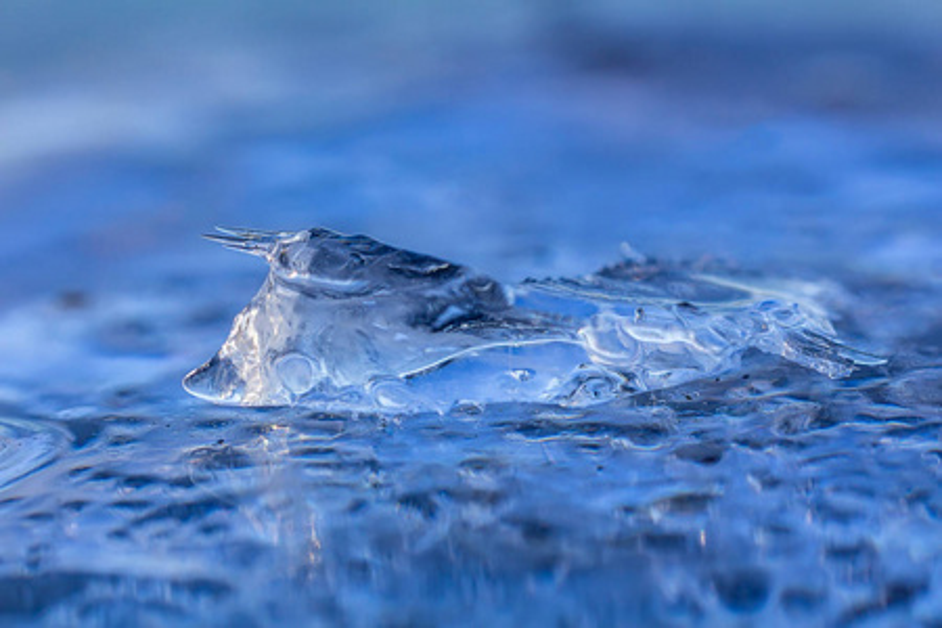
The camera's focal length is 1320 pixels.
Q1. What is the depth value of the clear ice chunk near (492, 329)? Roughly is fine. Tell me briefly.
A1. Somewhere near 0.29 m.

